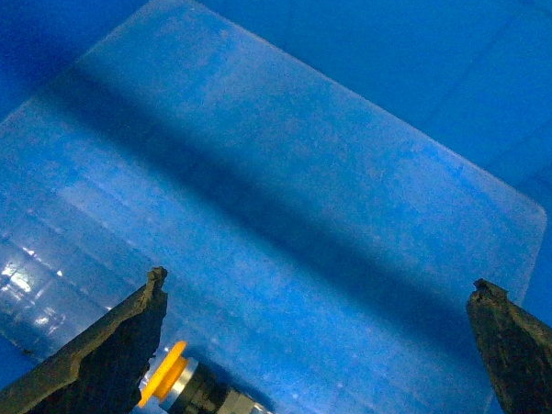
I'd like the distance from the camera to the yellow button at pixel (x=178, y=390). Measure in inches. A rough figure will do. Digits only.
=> 7
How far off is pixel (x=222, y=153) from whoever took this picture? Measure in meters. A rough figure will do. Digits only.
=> 0.29
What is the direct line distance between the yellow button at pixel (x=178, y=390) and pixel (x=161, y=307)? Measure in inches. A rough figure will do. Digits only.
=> 4
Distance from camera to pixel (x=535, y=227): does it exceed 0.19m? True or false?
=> true
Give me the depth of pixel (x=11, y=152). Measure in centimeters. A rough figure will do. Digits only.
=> 27
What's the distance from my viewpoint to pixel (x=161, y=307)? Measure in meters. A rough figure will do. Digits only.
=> 0.10
